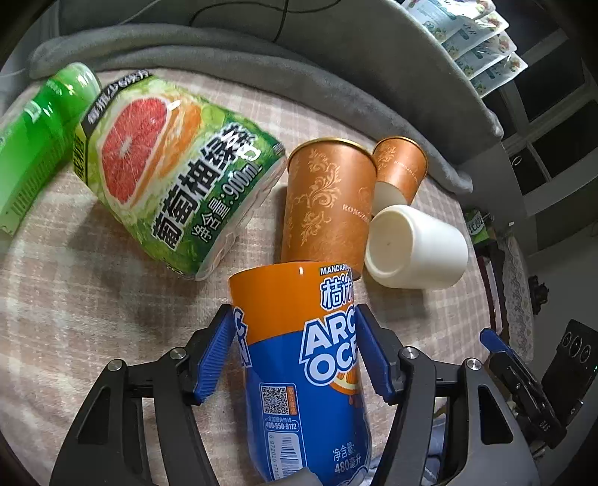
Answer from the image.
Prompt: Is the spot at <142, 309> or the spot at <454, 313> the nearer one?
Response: The spot at <142, 309>

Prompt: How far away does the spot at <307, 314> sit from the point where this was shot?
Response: 3.3 in

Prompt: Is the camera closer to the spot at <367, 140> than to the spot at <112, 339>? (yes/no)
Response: No

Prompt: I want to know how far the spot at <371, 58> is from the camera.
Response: 8.4 in

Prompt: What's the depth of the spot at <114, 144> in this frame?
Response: 2.5 in

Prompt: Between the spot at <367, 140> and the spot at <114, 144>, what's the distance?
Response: 12.3 in

